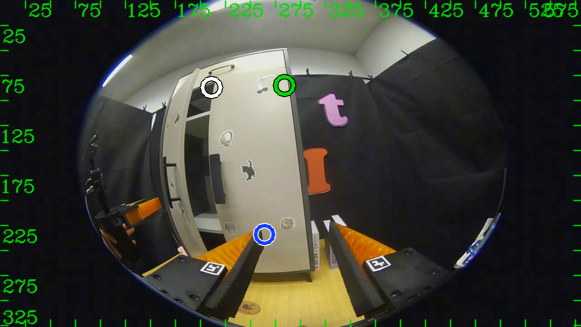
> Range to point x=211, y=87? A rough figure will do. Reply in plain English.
From the viewpoint of this photo, point x=211, y=87 is 45 cm away.
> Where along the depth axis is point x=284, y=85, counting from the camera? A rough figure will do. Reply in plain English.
Seen from the camera, point x=284, y=85 lies at a depth of 40 cm.
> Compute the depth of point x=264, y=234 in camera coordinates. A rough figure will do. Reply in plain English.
Point x=264, y=234 sits 39 cm from the camera.
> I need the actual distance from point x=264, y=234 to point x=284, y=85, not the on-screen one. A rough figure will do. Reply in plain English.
Measured point to point, point x=264, y=234 and point x=284, y=85 are 53 cm apart.
